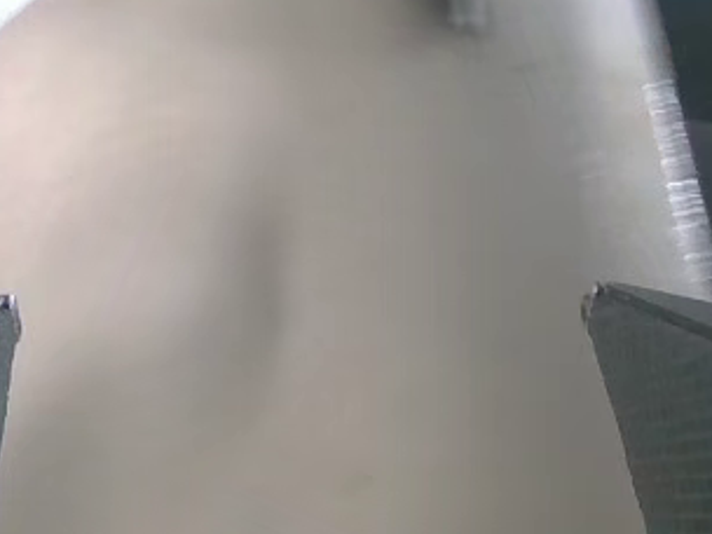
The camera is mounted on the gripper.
> The point at column 584, row 118 closer than the point at column 689, row 340?
(A) Yes
(B) No
B
> Which one is less deep in the scene, the point at column 425, row 12 or the point at column 209, row 361?
(A) the point at column 209, row 361
(B) the point at column 425, row 12
A
> Compare the depth of the point at column 589, row 141 and the point at column 83, row 228; which is closer to the camera?
(A) the point at column 83, row 228
(B) the point at column 589, row 141
A
> What's the depth to the point at column 687, row 347?
(A) 8.7 cm
(B) 4.3 cm
(C) 2.1 cm
A
